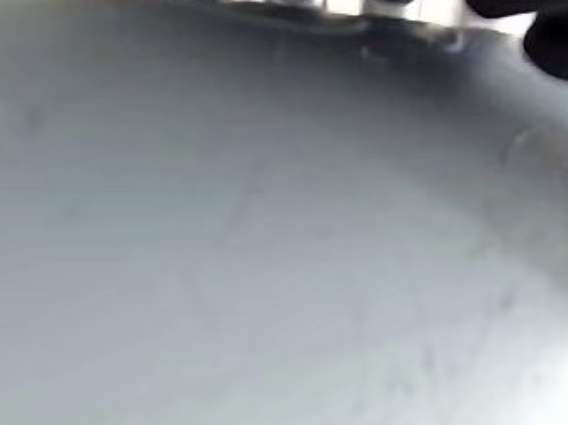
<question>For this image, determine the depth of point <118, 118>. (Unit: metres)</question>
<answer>Approximately 0.057 m.</answer>
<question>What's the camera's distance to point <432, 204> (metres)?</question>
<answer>Point <432, 204> sits about 0.059 m away.</answer>
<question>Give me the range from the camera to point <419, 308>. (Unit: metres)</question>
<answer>Around 0.057 m.</answer>
